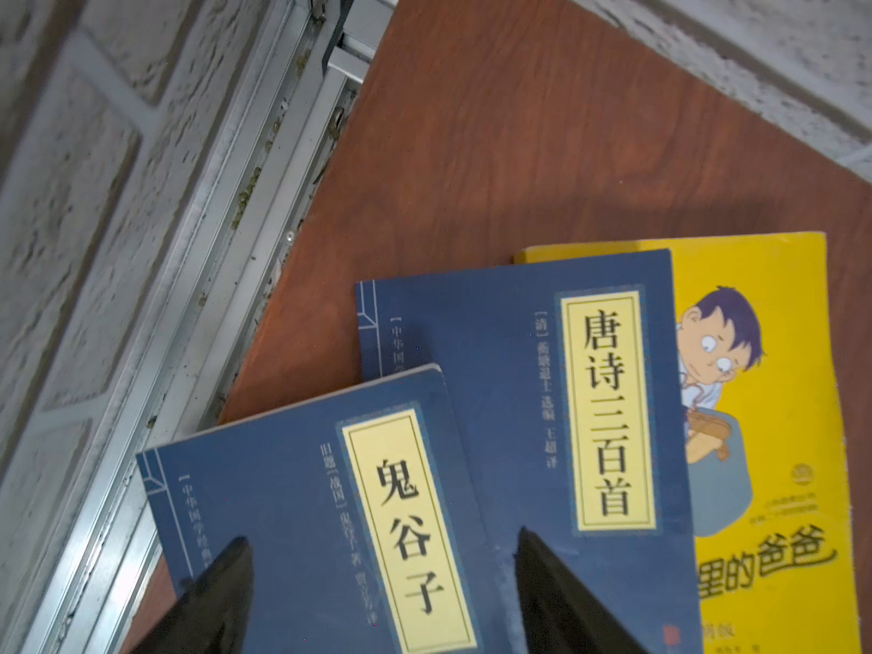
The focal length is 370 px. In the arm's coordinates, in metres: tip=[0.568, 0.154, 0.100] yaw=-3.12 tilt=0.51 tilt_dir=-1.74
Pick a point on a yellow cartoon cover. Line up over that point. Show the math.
Yellow cartoon cover: at (767, 431)
Where the gripper would land: (376, 475)
Error right in the image ≈ 0.178 m
Error up in the image ≈ 0.010 m
Image right, in the arm's axes = (cos(yaw), sin(yaw)) = (cos(-3.12), sin(-3.12)) = (-1.000, -0.022)
Image up, in the arm's axes = (-sin(yaw), cos(yaw)) = (0.022, -1.000)
Move = error right × image right + error up × image up = 0.178 × (-1.000, -0.022) + 0.010 × (0.022, -1.000) = (-0.178, -0.014) m
Target = tip + move = (0.568, 0.154) + (-0.178, -0.014) = (0.390, 0.140) m
Length of the move = √((-0.178)² + (-0.014)²) = 0.179 m
Lined up already (within 0.02 m)? 0.179 ≥ 0.02, so no
